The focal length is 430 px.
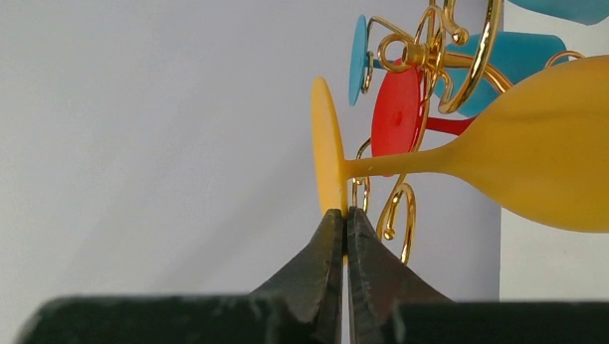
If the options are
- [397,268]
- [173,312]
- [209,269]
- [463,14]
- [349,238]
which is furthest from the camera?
[463,14]

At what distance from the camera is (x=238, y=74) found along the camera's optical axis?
76.1 cm

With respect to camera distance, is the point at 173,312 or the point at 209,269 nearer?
the point at 173,312

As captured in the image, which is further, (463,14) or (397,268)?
(463,14)

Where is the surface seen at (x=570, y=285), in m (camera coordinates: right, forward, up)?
(0.351, 0.532, -0.151)

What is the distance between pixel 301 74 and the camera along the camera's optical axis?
2.506 ft

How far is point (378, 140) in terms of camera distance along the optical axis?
289 millimetres

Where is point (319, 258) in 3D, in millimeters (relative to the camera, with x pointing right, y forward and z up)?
(4, 97, -20)

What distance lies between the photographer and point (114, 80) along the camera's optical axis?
757 mm

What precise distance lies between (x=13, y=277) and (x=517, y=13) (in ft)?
3.112

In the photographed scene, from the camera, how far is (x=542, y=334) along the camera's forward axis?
3.0cm

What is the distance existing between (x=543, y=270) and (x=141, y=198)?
0.638 meters

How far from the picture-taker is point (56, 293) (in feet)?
2.368

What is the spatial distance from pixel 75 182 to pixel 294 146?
0.359m

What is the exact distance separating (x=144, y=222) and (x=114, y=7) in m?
0.373

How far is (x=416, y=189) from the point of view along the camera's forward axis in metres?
0.757

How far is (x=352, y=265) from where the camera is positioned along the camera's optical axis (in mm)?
94

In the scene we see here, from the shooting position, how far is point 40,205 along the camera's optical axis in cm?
73.5

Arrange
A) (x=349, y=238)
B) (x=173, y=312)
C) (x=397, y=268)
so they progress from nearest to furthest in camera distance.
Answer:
(x=173, y=312), (x=397, y=268), (x=349, y=238)

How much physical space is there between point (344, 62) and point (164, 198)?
15.28 inches

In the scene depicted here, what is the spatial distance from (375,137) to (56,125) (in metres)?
0.643

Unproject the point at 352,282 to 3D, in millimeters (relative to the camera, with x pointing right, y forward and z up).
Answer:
(10, 83, -21)

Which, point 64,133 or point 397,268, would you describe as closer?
point 397,268
